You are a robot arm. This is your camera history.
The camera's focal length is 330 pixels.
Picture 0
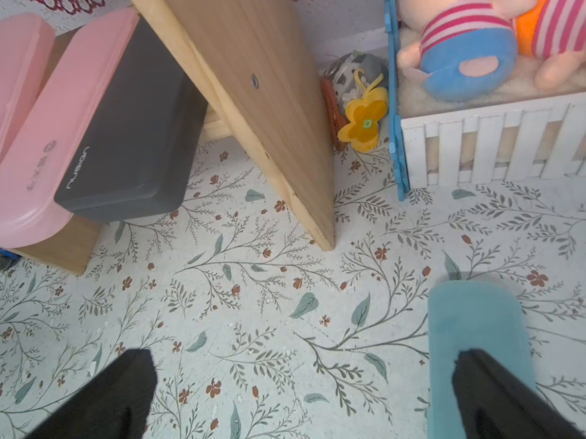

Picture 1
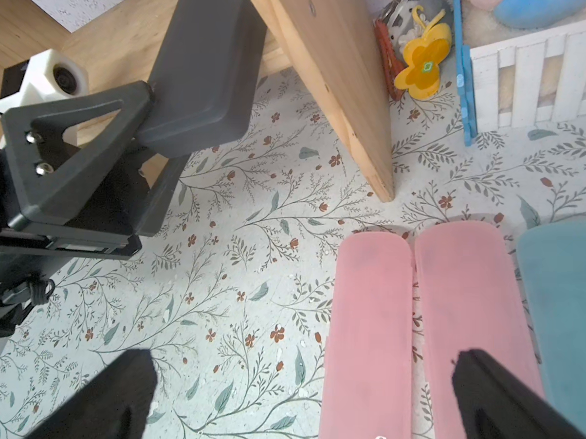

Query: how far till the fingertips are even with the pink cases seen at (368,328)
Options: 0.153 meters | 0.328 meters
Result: 0.153 meters
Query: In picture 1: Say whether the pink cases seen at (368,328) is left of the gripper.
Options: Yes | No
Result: No
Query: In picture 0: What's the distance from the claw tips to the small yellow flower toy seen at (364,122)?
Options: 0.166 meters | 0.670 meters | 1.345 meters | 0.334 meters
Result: 0.334 meters
